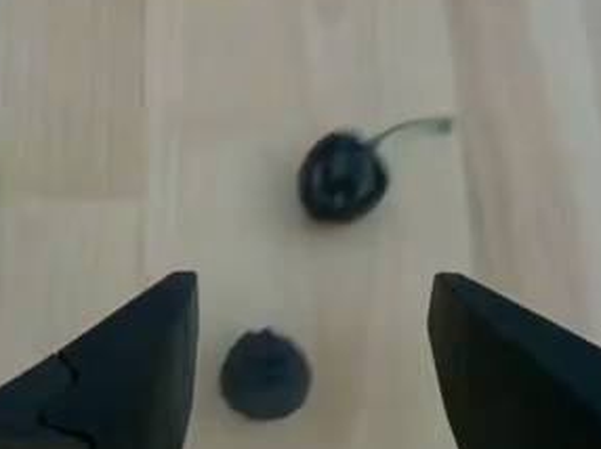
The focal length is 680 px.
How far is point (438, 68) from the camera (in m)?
0.213
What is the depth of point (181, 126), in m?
0.203
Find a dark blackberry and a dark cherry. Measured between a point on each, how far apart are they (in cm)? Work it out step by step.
Dark blackberry: pixel (265, 372), depth ≈ 17.2 cm
Dark cherry: pixel (343, 177), depth ≈ 18.1 cm
Offset in the image plane ≈ 5.4 cm
Depth offset = 18.1 - 17.2 = 0.9 cm
Distance = √(offset in the image plane² + depth offset²) = √(5.4² + 0.9²) = 5.5 cm
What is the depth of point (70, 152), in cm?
19.9
